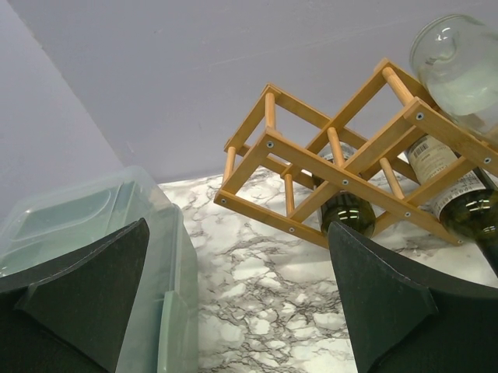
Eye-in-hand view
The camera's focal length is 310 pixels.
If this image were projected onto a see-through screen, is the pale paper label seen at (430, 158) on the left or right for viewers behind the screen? left
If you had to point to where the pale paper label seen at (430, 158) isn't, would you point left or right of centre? left
